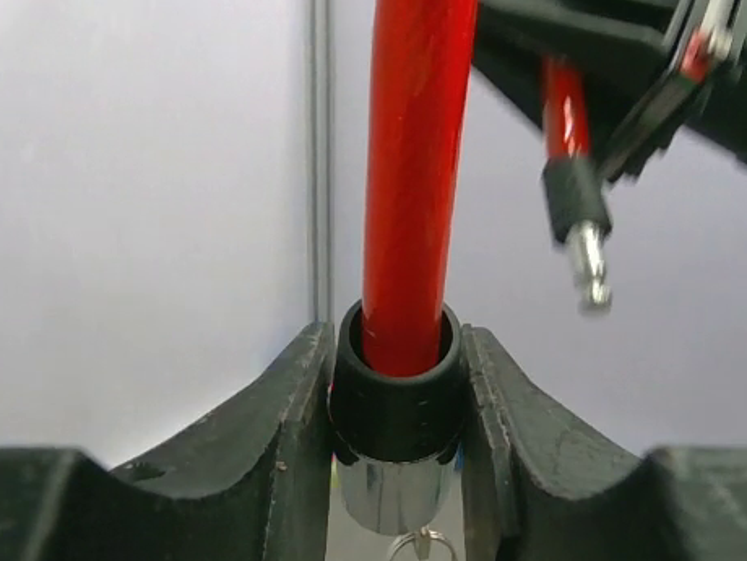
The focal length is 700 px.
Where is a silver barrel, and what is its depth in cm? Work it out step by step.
Pixel: (397, 495)
Opposite edges: (340, 493), (443, 500)
Span in the image = √((443 − 340)² + (500 − 493)²) = 103 px
Physical span ≈ 1.9 cm
Depth = focal length × physical span ÷ span in the image = 700 × 1.9 ÷ 103 = 12.9 cm
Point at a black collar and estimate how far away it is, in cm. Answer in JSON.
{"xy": [397, 420], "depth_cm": 11.0}
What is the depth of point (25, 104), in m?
0.659
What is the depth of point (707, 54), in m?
0.213
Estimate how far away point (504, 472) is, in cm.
7.6
